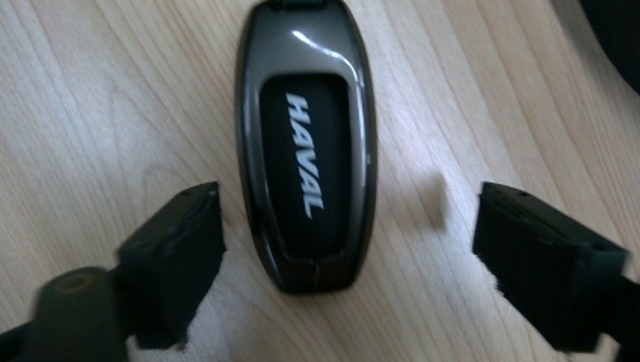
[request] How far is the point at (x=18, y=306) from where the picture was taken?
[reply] 0.114 m
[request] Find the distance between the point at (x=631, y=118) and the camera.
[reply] 0.114 m
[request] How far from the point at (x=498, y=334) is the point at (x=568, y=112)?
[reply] 0.083 m
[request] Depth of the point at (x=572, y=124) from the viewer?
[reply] 0.114 m
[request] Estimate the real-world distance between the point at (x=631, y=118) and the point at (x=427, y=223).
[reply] 0.080 m
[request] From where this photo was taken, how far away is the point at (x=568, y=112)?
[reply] 0.113 m
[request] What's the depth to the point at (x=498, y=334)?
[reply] 0.120 m
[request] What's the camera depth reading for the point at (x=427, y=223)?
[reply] 0.115 m
